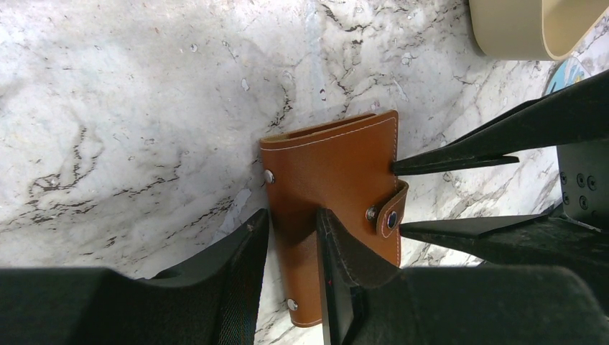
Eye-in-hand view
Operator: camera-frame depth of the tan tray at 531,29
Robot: I'd estimate 0.167m.
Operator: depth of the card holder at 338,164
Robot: I'd estimate 0.148m.
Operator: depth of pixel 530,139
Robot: I'd estimate 0.111m.
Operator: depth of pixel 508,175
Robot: I'd estimate 0.294m.
